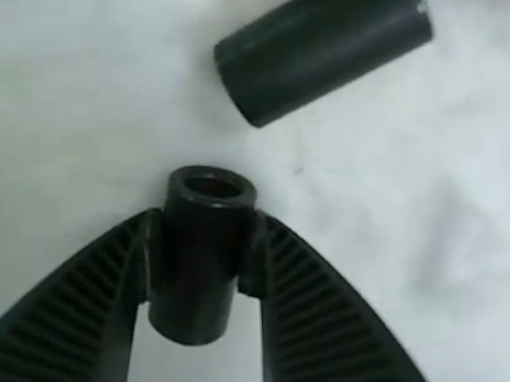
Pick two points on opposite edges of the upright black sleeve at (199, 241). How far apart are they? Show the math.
Physical size ~ 4.3 cm
Endpoints: (167, 338), (223, 170)
Apparent size = sqrt((223 - 167)**2 + (338 - 170)**2) = 177 px
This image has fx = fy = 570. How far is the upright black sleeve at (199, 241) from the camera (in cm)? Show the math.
Depth = focal length * physical size / apparent size = 570 * 4.3 / 177 = 13.8 cm
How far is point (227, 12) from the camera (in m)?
0.124
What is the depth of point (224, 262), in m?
0.128
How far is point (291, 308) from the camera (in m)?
0.103
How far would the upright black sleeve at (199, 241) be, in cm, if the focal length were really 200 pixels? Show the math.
Depth = focal length * physical size / apparent size = 200 * 4.3 / 177 = 4.9 cm
